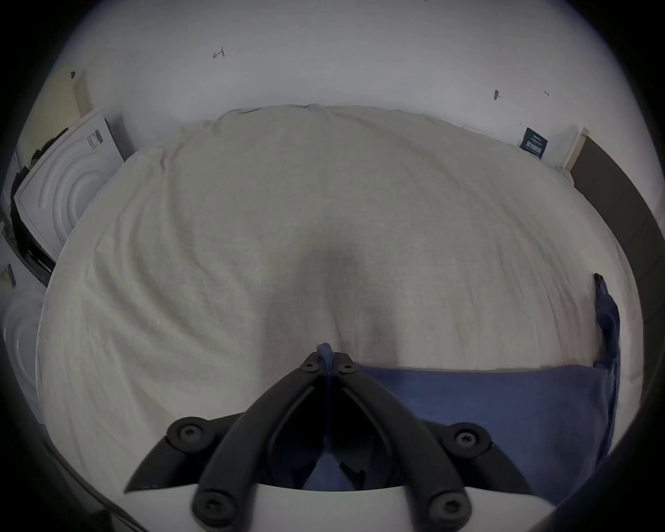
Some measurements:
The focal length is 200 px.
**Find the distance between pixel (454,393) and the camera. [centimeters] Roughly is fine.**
about 10 centimeters

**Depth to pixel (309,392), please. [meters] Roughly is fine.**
about 0.07 meters

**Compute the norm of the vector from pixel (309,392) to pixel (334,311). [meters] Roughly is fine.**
about 0.06 meters

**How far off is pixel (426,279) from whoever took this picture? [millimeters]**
about 143 millimeters

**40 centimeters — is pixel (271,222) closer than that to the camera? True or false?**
true

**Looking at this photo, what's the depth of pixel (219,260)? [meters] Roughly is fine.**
about 0.15 meters

